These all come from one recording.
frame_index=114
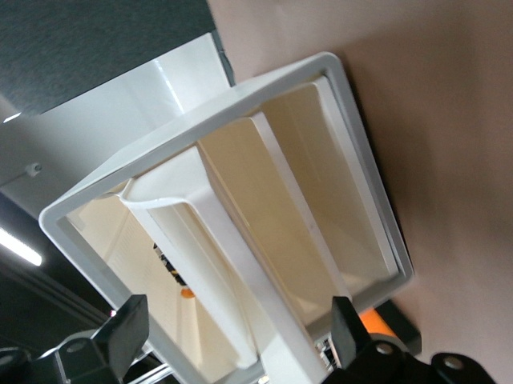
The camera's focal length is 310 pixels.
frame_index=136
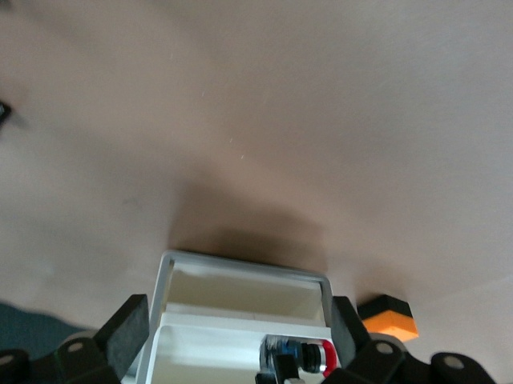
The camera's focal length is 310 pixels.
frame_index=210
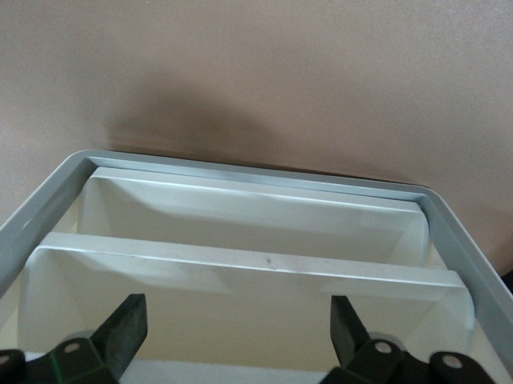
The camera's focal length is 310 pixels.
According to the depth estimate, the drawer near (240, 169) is 9.3 inches from the camera.
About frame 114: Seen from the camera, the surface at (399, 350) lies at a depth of 4.1 inches.
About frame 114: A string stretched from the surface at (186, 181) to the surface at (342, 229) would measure 13.8 inches.
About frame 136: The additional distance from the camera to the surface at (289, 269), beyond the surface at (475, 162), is 6.9 inches.
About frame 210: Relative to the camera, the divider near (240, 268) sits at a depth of 6.9 inches.
